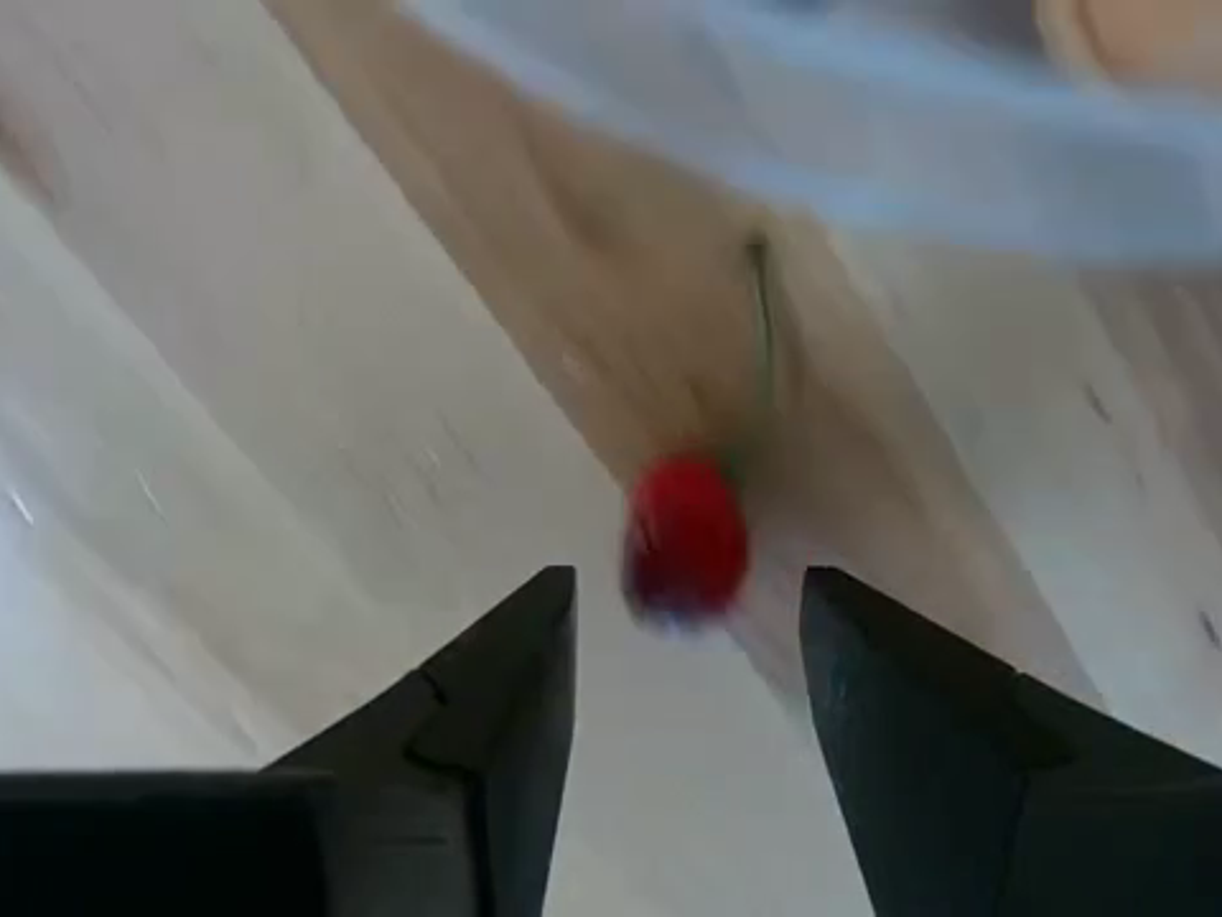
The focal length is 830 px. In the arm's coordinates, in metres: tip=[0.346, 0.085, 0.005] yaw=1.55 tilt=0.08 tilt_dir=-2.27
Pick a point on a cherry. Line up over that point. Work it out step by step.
Cherry: pixel (686, 533)
Spot straight below the gripper: (705, 588)
Offset right in the image ≈ -0.003 m
Offset up in the image ≈ 0.008 m
Image right, in the arm's axes = (cos(yaw), sin(yaw)) = (cos(1.55), sin(1.55)) = (0.021, 1.000)
Image up, in the arm's axes = (-sin(yaw), cos(yaw)) = (-1.000, 0.021)
Move = offset right * image right + offset up * image up = -0.003 * (0.021, 1.000) + 0.008 * (-1.000, 0.021) = (-0.008, -0.003) m
Target = tip + move = (0.346, 0.085) + (-0.008, -0.003) = (0.338, 0.082) m
Distance to move = sqrt((-0.008)^2 + (-0.003)^2) = 0.009 m
Already lined up (within 0.02 m)? 0.009 < 0.02, so yes
